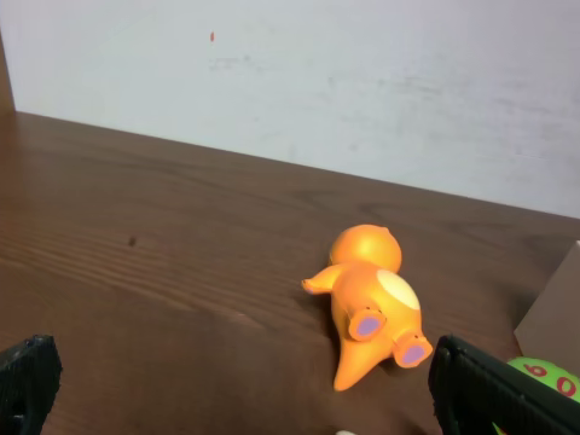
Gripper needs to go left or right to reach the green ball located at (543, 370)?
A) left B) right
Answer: B
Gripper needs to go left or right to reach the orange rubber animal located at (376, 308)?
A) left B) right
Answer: B
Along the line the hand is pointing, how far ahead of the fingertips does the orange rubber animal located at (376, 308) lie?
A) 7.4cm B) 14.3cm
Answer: B
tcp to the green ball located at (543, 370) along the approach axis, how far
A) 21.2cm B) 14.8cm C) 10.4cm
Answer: C
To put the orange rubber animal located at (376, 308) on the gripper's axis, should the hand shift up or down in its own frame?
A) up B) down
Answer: B
